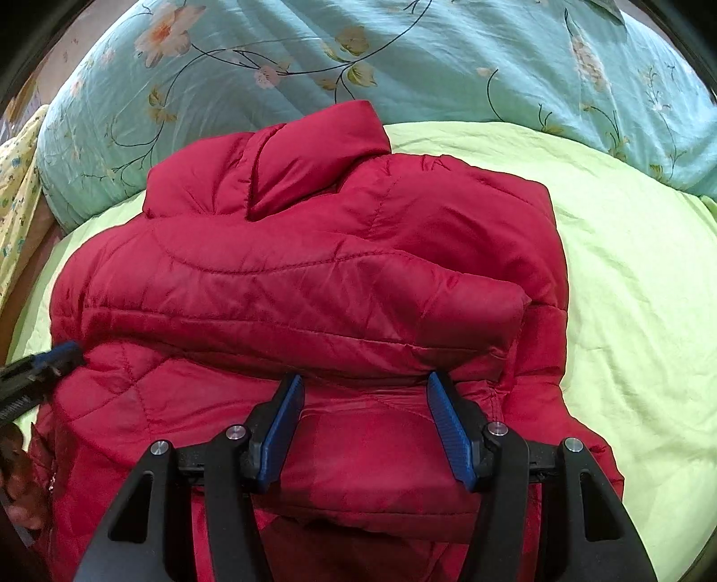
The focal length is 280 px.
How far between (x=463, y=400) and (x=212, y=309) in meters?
0.102

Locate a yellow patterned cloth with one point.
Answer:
(17, 192)

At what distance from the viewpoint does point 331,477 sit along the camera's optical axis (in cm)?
8.0

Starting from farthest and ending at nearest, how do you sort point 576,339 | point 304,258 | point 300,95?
point 300,95
point 576,339
point 304,258

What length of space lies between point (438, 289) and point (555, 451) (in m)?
0.068

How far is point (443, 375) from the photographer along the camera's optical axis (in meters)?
0.101

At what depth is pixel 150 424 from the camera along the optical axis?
0.308ft

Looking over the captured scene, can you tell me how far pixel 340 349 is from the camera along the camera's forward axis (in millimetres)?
100

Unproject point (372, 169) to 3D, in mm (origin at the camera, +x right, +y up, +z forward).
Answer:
(7, 106, 195)

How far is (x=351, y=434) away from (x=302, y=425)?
2.0 cm

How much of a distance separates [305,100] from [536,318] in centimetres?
31.5

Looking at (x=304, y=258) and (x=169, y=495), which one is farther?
(x=304, y=258)

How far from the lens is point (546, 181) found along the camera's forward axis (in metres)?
0.197

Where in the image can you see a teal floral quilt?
[403, 58]

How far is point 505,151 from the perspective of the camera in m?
0.221

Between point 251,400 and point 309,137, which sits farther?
point 309,137

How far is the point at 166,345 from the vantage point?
11.2 centimetres

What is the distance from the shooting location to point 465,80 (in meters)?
0.209

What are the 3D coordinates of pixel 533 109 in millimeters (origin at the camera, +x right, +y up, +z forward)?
(201, 233, 215)

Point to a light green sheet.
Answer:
(636, 291)
